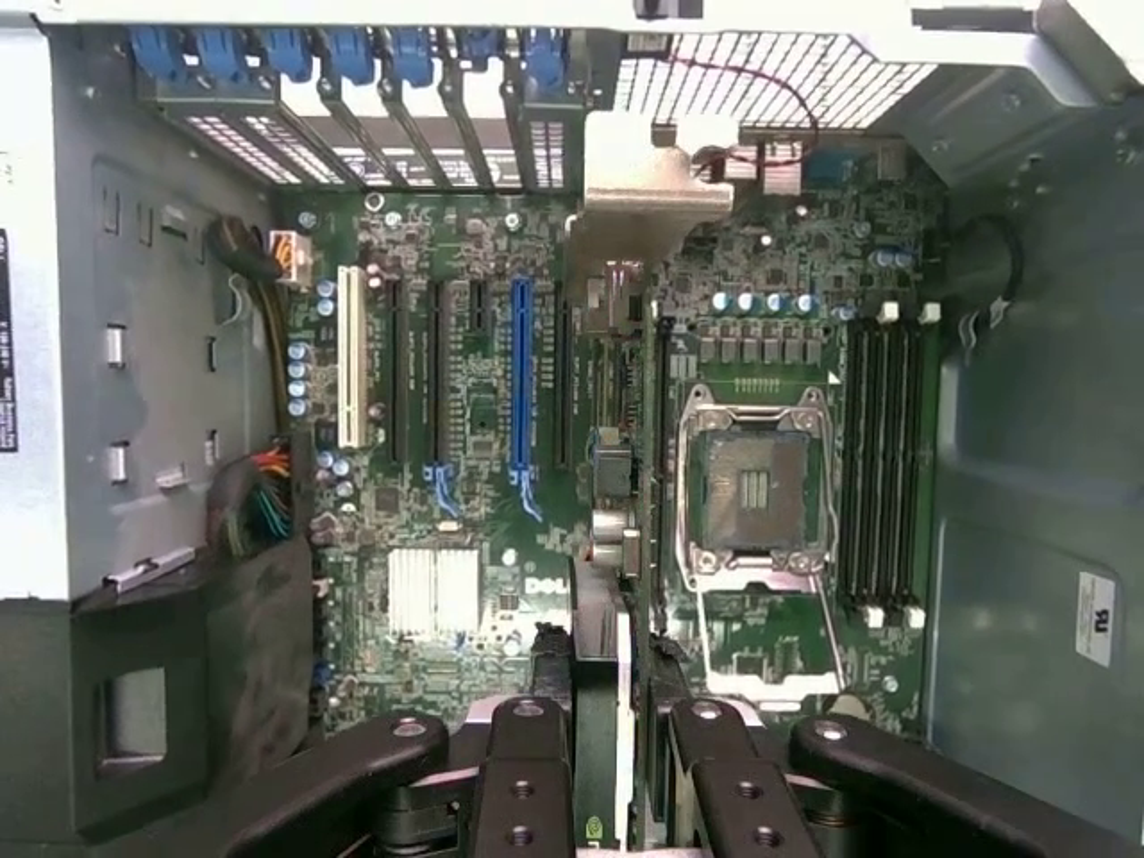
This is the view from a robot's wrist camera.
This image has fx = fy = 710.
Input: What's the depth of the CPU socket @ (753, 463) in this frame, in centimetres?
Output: 34.8 cm
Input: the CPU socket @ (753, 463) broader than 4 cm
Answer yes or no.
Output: Yes
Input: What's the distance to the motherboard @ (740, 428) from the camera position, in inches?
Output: 13.7 in
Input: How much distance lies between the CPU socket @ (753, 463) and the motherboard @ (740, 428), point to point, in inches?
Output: 0.7 in
